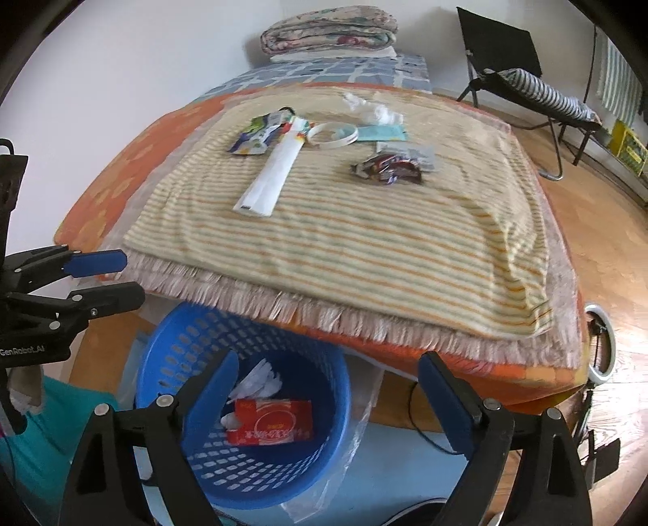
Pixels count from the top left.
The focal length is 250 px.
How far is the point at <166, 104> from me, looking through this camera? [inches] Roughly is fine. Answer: The depth is 27 inches.
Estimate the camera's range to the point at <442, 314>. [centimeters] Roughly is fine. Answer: Roughly 18 centimeters from the viewpoint.
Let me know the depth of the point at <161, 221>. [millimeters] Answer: I'd say 264 millimeters.
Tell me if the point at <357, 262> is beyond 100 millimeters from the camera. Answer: yes
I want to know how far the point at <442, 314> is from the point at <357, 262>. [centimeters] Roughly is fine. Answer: Around 8 centimeters, point to point.
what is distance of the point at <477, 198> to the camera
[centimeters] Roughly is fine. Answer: Roughly 24 centimeters.
